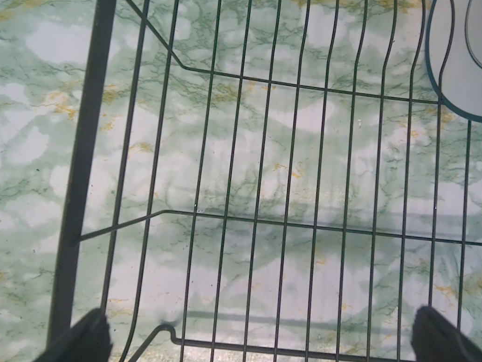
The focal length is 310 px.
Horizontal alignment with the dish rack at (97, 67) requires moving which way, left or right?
Hmm, left.
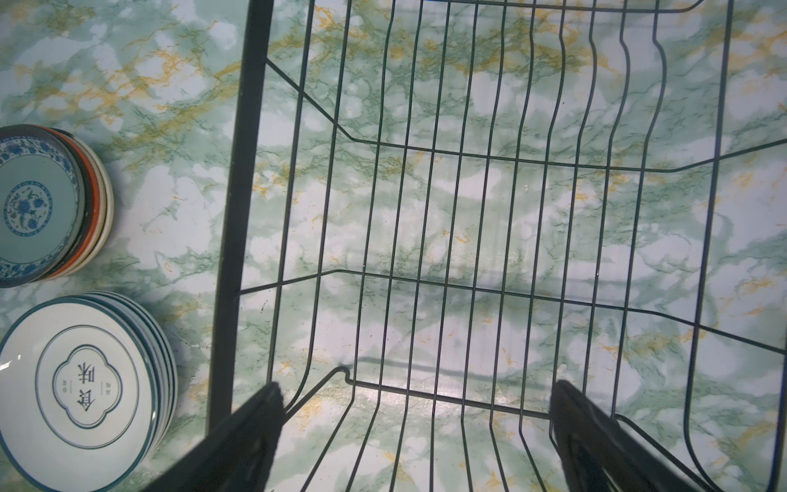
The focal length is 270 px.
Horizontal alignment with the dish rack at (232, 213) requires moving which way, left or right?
Hmm, left.
